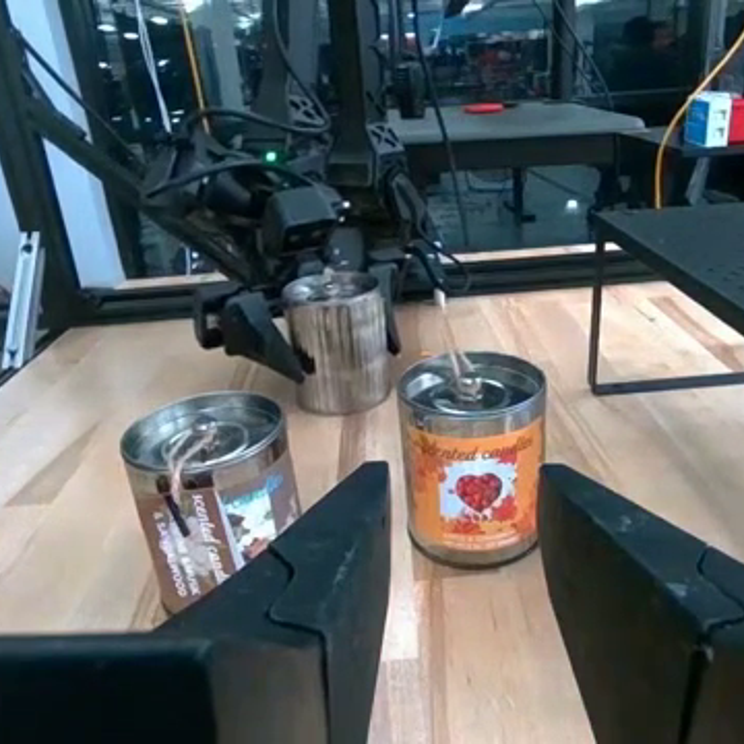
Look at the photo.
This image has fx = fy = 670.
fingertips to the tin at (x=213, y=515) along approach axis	15.4 cm.
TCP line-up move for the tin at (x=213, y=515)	9.2 cm to the left, 10.3 cm down.
